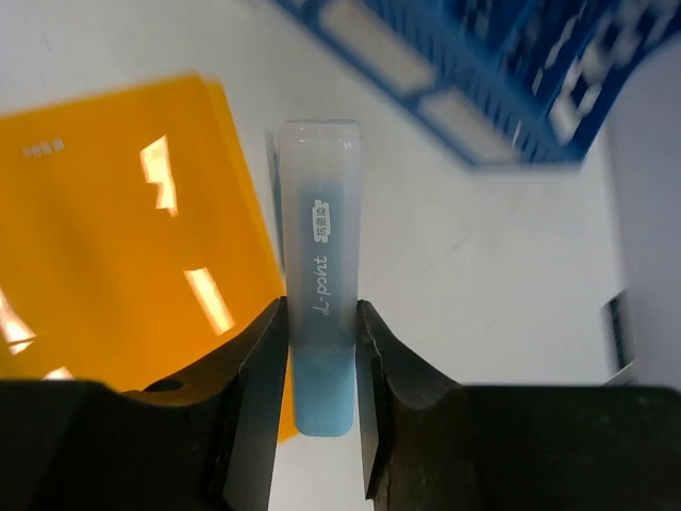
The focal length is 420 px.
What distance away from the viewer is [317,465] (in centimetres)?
41.5

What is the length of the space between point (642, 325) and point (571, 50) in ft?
1.323

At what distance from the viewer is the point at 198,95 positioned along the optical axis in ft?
1.039

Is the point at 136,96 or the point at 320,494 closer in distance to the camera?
the point at 136,96

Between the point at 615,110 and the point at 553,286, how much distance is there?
8.28 inches

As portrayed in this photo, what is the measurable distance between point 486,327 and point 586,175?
220 millimetres

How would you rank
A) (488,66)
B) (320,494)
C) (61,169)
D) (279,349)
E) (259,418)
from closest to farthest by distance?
(259,418)
(279,349)
(488,66)
(61,169)
(320,494)

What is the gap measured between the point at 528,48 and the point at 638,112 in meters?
0.209

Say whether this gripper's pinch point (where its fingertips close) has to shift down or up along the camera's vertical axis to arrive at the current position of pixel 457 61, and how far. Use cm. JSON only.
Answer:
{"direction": "up", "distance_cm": 14.2}

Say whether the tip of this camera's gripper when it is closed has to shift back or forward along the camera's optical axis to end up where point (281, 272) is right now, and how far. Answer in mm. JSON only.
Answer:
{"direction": "forward", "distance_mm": 218}

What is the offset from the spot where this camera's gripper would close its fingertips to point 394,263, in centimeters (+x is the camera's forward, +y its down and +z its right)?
(26.1, -1.5, 5.9)

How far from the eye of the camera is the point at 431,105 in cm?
36.8

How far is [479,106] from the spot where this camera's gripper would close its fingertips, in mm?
210

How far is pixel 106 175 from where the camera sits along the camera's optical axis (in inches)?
11.86

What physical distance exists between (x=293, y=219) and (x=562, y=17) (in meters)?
0.319

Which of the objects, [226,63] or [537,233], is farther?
[537,233]

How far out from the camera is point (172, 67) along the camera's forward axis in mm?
308

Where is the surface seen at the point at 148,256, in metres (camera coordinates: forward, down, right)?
(0.321, -0.005, -0.149)

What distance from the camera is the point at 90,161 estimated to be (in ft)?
0.970

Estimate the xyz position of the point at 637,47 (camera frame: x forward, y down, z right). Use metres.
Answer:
(0.300, -0.156, 0.216)

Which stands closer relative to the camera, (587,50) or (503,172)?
(587,50)

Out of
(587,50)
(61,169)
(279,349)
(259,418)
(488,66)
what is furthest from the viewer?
(587,50)

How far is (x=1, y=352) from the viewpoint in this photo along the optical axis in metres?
0.291

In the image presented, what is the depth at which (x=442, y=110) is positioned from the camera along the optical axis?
37.2 cm

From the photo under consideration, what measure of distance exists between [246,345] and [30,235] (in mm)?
274

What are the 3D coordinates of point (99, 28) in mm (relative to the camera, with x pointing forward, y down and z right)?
(286, -162, -168)

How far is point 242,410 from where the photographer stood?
0.230 feet
